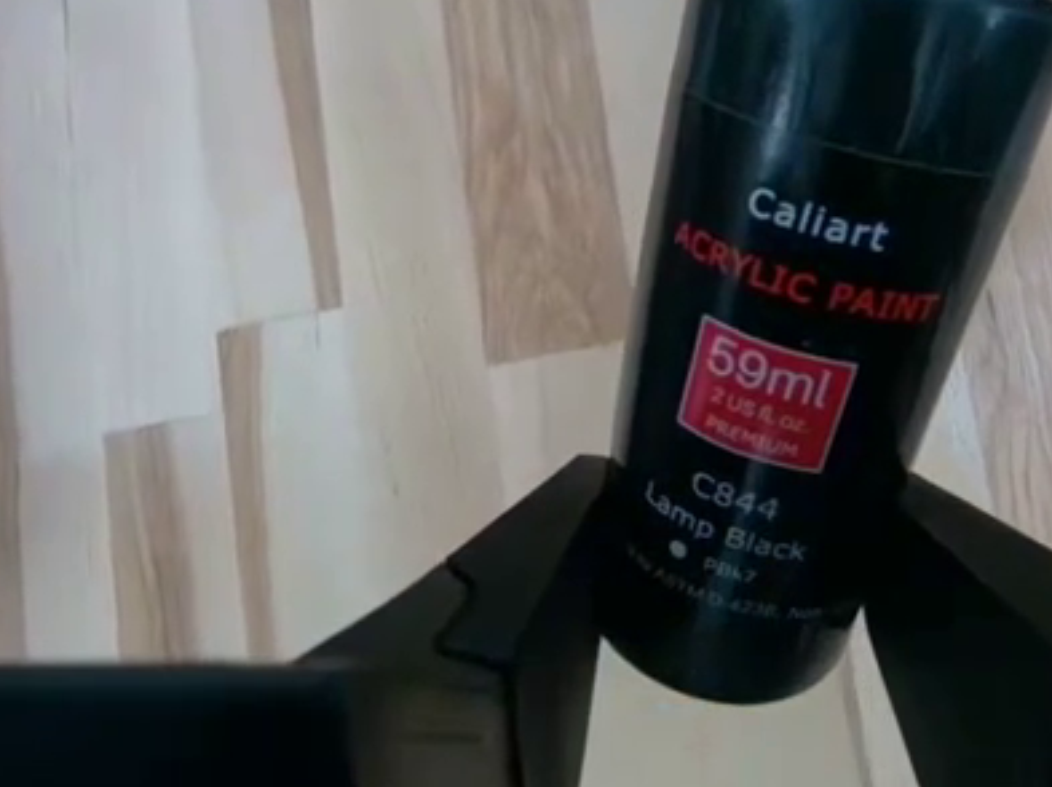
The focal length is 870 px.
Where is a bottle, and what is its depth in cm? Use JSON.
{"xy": [876, 36], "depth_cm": 6.4}
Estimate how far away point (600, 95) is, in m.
0.261
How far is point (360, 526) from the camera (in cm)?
25.9
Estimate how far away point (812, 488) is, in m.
0.081
